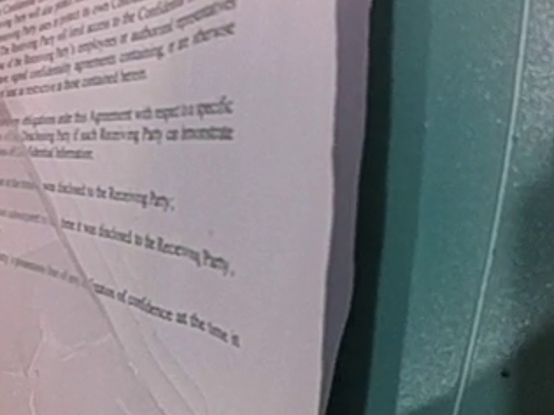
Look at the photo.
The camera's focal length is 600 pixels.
Q: Work out how far the folder near (525, 253) is from the camera's viewpoint. Measure in centimeters. No need to be exact.
A: 8 centimeters
Q: How far back from the lens is the spot at (181, 239)? Measure in centimeters. No need to be exact.
A: 11 centimeters
Q: Where along the depth axis is the spot at (346, 172), counting from the camera? Measure in centimeters. No need to be exact.
A: 9 centimeters
Q: please estimate depth for the spot at (428, 393)
Measure in centimeters. No need to be exact.
A: 9 centimeters
Q: I'd like the distance from the camera to the spot at (27, 160). Measure in centimeters. No need to be exact.
A: 15 centimeters
Q: Can you tell how far the spot at (228, 205) is from the camera? Measure in centimeters. No need to be exact.
A: 10 centimeters
